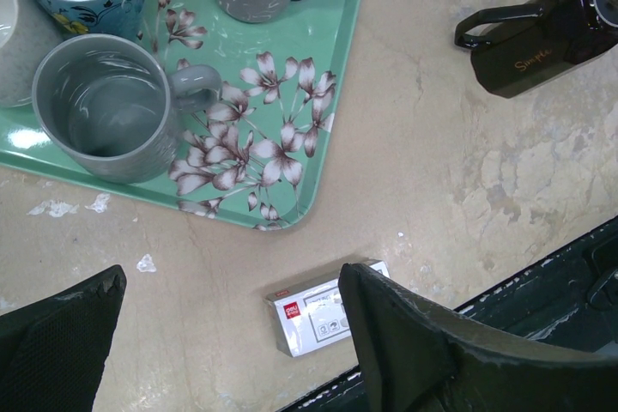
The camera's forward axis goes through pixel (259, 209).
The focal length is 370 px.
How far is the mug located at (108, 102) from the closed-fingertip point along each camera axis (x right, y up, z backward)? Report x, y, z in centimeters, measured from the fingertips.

-12.7, 12.1, -18.0

